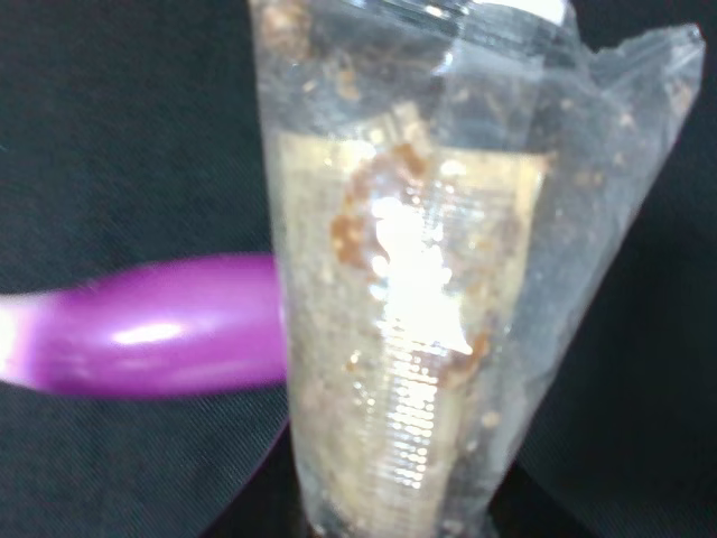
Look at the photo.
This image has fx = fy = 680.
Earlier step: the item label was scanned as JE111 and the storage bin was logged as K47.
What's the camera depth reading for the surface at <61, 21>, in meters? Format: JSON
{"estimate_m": 0.263}

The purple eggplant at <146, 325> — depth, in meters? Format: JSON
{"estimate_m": 0.241}

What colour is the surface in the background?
Very dark, nearly black

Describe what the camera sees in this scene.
A clear plastic packet with pale beige and brown contents fills the middle of the view, with bright glare on its shiny wrapping. Behind it on the left is a glossy purple object that looks like a toy eggplant, fading to white at its left end. The surface beneath is dark and looks like woven fabric.

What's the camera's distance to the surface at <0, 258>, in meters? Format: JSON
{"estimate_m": 0.278}

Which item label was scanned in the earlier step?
The scanned item label was JE111.

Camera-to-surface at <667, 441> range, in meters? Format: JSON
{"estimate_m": 0.285}

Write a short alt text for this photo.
A shiny clear packet of beige and brown food in front of a glossy purple object on dark fabric.

